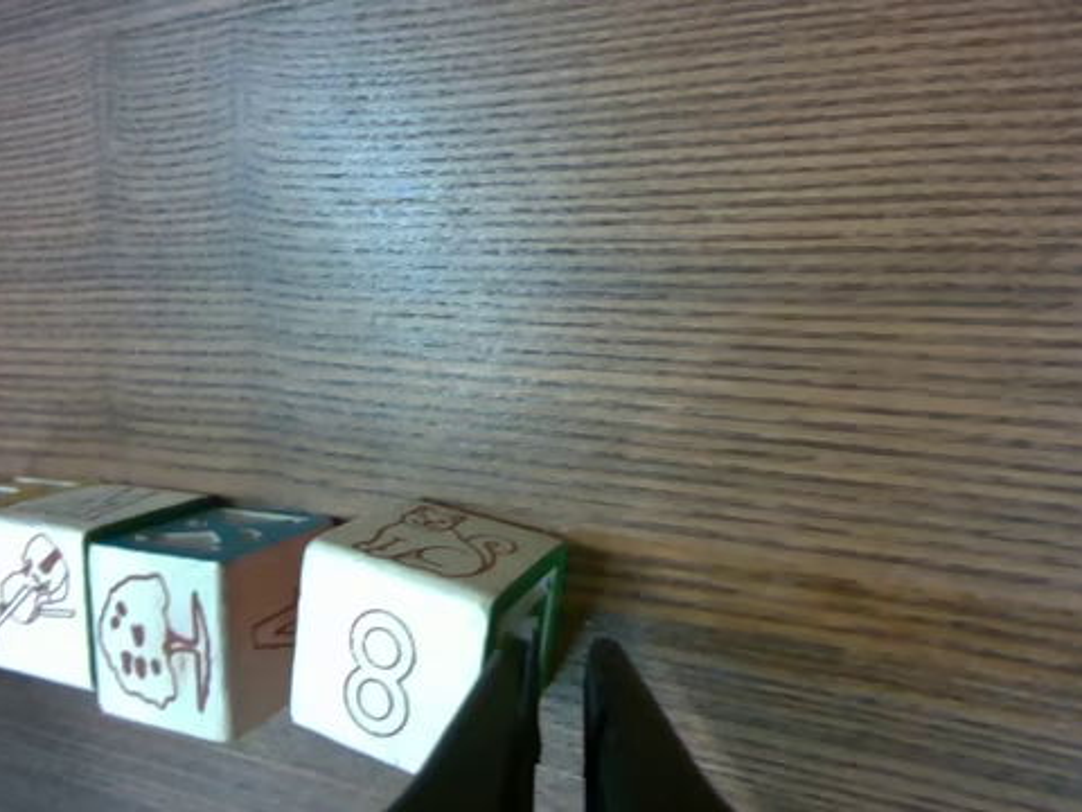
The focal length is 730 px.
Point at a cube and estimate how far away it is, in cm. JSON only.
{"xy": [194, 576], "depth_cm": 11.3}
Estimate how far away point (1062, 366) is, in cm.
9.7
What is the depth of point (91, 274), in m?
0.155
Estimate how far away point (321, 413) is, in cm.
13.8
